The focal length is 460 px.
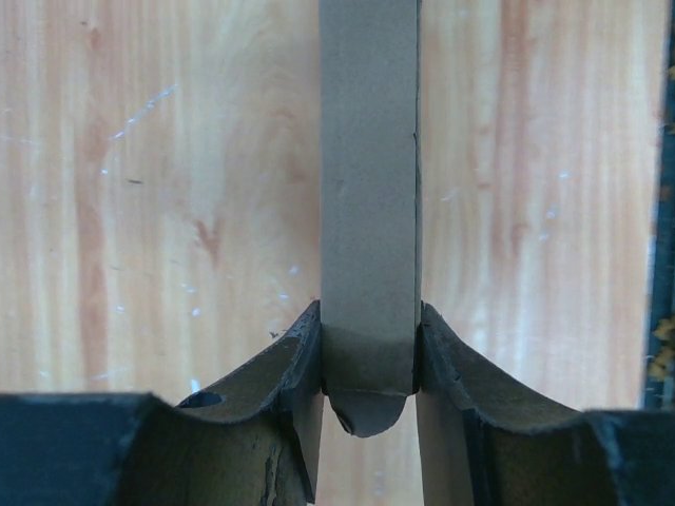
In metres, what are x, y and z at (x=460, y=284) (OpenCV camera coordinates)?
(0.056, 0.014, 0.204)

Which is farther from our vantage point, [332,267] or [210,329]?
[210,329]

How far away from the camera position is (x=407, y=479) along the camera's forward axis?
8.50 inches

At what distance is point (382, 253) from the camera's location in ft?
0.377

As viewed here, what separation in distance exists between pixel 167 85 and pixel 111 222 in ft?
0.238

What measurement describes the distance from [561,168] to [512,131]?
27 millimetres

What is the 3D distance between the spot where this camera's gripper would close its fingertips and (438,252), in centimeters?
6.9

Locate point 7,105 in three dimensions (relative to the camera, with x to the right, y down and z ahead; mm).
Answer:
(-164, -73, 241)

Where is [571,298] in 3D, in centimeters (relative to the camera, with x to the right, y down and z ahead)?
(10.5, 2.1, 19.5)

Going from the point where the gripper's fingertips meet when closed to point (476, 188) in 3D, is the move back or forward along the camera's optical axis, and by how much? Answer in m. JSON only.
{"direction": "forward", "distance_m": 0.051}

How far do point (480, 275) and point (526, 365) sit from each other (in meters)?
0.047

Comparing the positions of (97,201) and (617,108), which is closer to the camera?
(617,108)

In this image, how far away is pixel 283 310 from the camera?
0.727ft

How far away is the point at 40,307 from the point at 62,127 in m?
0.092

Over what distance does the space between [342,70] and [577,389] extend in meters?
0.173

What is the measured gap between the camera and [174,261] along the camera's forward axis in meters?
0.230

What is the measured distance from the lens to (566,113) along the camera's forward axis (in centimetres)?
19.0

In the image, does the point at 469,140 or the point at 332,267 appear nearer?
the point at 332,267

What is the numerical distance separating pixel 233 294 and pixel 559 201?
6.19 inches

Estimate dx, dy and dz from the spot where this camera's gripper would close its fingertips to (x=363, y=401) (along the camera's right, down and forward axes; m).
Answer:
(-0.005, 0.019, -0.032)

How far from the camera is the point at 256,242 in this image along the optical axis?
8.72 inches

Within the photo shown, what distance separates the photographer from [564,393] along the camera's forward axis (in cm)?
19.9

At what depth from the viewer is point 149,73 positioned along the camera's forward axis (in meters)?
0.225

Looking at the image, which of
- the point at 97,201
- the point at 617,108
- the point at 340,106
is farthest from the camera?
the point at 97,201

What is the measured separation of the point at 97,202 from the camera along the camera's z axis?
0.236 m

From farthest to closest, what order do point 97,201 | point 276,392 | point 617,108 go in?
point 97,201 → point 617,108 → point 276,392

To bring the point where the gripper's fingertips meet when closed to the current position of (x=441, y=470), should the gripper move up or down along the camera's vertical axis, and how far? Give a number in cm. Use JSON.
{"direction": "down", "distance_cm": 1.9}
